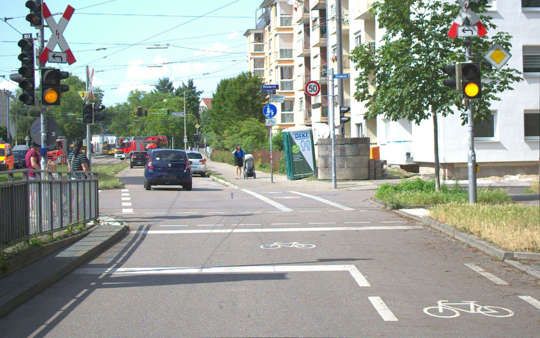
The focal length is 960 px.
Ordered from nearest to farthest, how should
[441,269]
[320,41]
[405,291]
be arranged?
[405,291] < [441,269] < [320,41]

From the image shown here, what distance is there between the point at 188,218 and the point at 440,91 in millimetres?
7508

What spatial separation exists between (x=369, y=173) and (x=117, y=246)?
84.9 ft

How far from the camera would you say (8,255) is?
33.7 ft

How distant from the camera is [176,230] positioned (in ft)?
55.7

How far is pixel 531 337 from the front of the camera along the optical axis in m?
7.61

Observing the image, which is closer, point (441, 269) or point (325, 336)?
point (325, 336)

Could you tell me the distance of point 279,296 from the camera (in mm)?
9680

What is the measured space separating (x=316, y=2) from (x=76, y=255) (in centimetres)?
6851

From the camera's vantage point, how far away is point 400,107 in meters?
24.5

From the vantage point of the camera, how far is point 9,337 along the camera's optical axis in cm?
766

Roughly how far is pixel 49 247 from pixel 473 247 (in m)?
5.99

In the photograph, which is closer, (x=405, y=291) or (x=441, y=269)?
(x=405, y=291)

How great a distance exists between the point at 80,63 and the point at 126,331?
12.9m

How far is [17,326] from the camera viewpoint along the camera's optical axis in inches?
319

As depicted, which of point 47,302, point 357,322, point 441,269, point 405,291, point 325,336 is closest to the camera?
point 325,336

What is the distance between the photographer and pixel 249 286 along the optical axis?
34.1 feet

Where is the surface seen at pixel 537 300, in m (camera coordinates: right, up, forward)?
(2.62, -1.30, 9.38)

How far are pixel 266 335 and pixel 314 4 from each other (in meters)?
72.8

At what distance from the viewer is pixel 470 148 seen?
135 feet

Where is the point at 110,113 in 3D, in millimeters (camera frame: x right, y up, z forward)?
(-5941, 1928, 36252)

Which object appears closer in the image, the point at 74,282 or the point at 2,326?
the point at 2,326

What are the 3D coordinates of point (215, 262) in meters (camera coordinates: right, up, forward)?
(-0.68, -1.24, 12.47)
